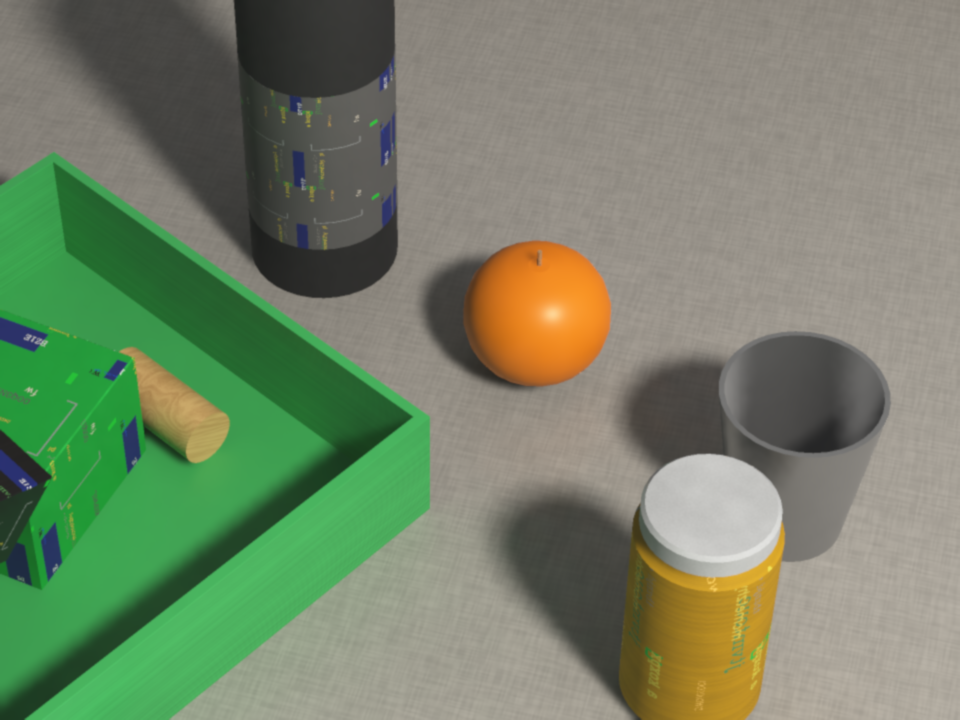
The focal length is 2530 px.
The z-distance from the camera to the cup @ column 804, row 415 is one hundred thirty-seven centimetres.
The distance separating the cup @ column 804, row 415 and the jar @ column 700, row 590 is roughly twenty-one centimetres.
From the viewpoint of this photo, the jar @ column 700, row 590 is one hundred nineteen centimetres away.
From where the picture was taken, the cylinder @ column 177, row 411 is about one hundred thirty-eight centimetres away.
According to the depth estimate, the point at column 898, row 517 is one hundred thirty-eight centimetres from the camera.
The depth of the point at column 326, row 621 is one hundred thirty-three centimetres.
